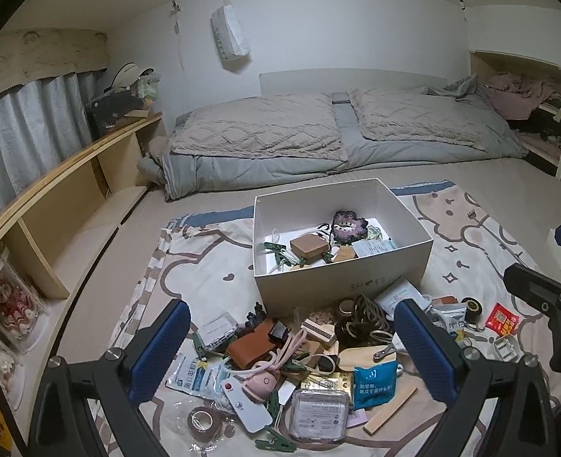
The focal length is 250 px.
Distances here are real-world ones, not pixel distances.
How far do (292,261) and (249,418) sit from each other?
1.137 ft

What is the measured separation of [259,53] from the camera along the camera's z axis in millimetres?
1017

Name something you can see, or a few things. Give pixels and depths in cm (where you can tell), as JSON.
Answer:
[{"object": "brown block", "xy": [309, 247], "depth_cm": 52.9}, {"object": "blue sachet", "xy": [374, 386], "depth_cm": 25.8}, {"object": "brown leather pouch", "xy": [252, 346], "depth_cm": 33.8}, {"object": "wooden strip", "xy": [390, 408], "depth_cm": 23.9}, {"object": "clear case", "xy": [319, 414]}, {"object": "wooden shelf", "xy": [65, 214]}]

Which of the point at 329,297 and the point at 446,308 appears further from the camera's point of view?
the point at 329,297

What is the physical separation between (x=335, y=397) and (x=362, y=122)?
1.048 meters

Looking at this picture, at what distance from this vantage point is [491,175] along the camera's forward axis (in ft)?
2.471

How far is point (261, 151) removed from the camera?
0.906 m

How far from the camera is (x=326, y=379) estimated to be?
287 mm

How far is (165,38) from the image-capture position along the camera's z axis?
2.937 feet

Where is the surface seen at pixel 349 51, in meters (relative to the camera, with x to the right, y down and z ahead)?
(0.355, -0.946, 1.022)

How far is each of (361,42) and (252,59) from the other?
1.952ft

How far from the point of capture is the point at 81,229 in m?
0.748

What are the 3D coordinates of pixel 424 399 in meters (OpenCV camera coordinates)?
(0.203, 0.244, 0.240)

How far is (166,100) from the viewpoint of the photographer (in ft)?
3.636

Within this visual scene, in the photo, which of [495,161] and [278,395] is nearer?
[278,395]

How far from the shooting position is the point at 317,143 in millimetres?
909

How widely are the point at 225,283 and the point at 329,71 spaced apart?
1164mm

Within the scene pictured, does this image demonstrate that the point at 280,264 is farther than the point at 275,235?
No
